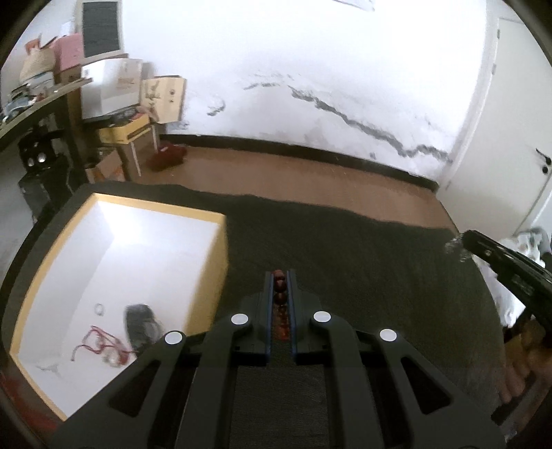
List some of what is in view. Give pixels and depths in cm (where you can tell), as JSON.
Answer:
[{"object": "dark band", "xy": [140, 323]}, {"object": "dark red bead bracelet", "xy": [281, 286]}, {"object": "open yellow box", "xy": [221, 262]}, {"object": "white door", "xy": [511, 138]}, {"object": "dark patterned cloth", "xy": [362, 262], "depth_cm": 36.5}, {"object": "small ring", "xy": [100, 308]}]

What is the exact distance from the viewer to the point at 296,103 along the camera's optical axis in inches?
49.95

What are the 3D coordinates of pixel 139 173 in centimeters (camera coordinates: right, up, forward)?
(-89.4, 32.8, 114.4)

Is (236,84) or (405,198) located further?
(405,198)

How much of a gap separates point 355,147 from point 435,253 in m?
1.25

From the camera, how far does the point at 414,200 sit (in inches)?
55.75

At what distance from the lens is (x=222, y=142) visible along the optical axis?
148.6 centimetres

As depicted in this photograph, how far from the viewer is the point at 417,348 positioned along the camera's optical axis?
0.25 metres

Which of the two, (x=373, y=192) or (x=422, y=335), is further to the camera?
(x=373, y=192)

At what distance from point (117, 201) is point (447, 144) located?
6.875 ft

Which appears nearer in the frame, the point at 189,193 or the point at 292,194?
the point at 189,193

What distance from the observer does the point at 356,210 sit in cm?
121.1

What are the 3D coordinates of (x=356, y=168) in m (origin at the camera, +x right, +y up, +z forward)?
(0.633, 0.438, 1.557)

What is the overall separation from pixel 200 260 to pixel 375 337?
0.30 meters

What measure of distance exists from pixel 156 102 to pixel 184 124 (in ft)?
1.04

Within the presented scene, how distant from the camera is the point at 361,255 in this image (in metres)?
0.38

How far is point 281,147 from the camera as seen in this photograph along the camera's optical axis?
149.8 cm

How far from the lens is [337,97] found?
1210 millimetres
